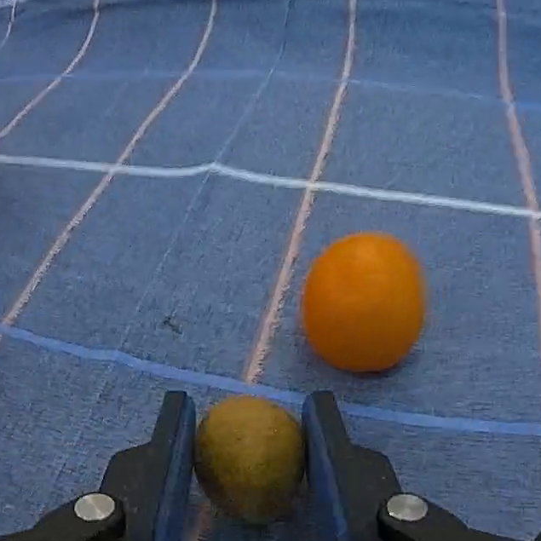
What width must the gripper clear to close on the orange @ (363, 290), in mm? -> 33 mm
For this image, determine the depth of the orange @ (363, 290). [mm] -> 131 mm
